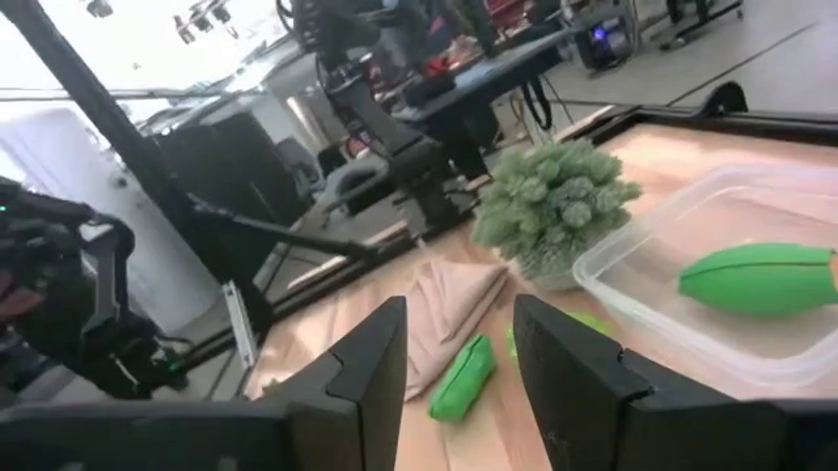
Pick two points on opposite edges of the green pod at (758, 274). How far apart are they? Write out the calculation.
True size ≈ 4.8 cm
Edges: (758, 244), (758, 317)
Apparent size = 317 - 244 = 73 px
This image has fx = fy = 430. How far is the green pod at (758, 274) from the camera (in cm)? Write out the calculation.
Depth = focal length × true size / apparent size = 430 × 4.8 / 73 = 28.3 cm
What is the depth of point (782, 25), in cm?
322.7
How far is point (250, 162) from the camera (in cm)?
464.4
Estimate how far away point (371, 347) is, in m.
0.075
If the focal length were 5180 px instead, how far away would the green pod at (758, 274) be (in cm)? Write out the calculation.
Depth = focal length × true size / apparent size = 5180 × 4.8 / 73 = 340.6 cm
